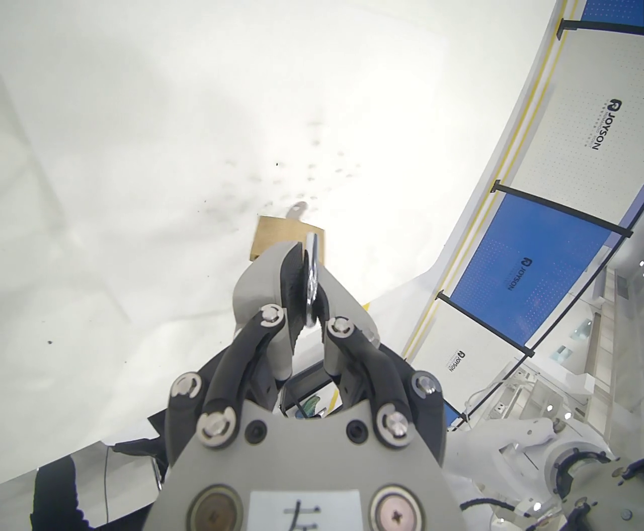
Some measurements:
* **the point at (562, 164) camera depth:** 6.4 feet
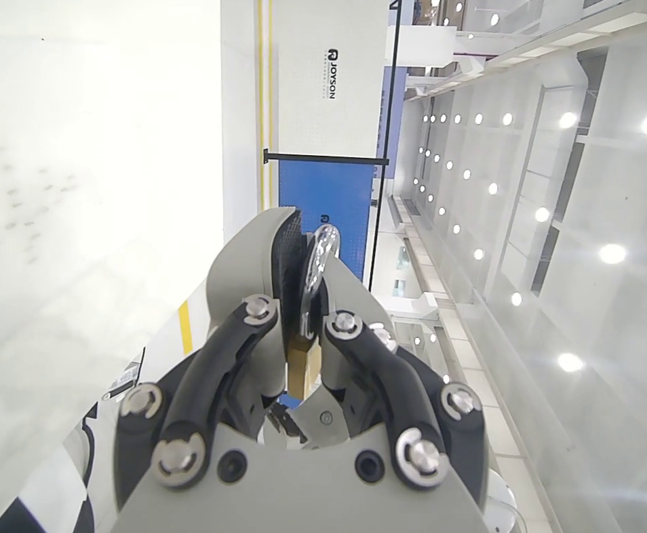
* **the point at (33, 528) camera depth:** 2.0 feet
